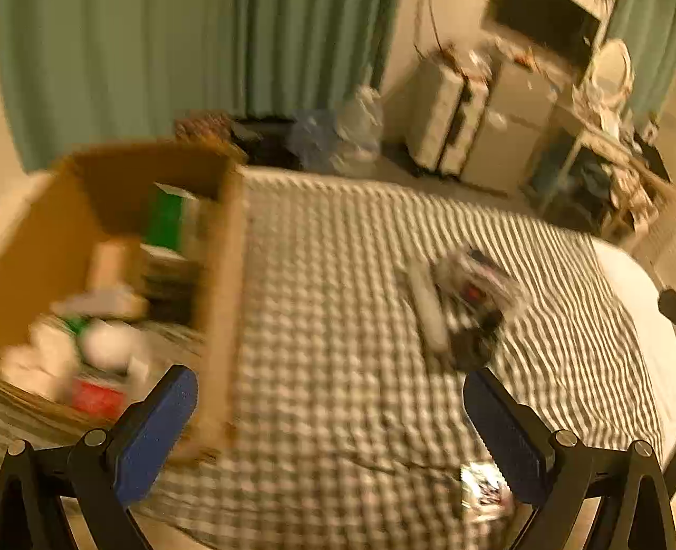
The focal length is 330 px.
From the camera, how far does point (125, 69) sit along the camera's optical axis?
65.9 cm

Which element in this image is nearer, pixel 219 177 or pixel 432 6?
pixel 219 177

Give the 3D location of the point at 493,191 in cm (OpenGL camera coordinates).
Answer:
(91.3, 48.5, -170.3)

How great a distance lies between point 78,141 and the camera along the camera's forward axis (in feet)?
1.925

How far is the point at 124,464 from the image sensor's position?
0.054 metres

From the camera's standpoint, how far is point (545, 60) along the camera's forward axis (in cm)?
132.1

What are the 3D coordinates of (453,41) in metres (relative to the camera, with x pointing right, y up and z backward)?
(0.635, 1.265, -1.347)

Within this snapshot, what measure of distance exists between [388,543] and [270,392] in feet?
0.592

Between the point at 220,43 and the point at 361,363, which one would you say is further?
the point at 220,43

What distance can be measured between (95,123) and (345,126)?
1059 millimetres

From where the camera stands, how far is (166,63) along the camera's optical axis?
0.903m

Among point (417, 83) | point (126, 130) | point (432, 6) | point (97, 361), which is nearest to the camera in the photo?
point (97, 361)

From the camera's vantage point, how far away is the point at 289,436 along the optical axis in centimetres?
26.2

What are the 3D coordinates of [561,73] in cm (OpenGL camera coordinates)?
(139.3, 123.9, -135.5)

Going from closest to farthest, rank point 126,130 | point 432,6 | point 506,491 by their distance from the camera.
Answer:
point 506,491
point 126,130
point 432,6

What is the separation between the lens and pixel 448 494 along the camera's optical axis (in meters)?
0.241

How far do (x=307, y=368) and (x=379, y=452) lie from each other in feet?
0.355

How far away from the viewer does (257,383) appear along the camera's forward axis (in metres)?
0.291

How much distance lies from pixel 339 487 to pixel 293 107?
200.1 centimetres

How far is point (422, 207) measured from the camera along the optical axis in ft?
1.556

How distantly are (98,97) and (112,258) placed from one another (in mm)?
664

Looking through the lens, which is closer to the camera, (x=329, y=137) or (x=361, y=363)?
(x=361, y=363)

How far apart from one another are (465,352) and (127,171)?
16.57 inches
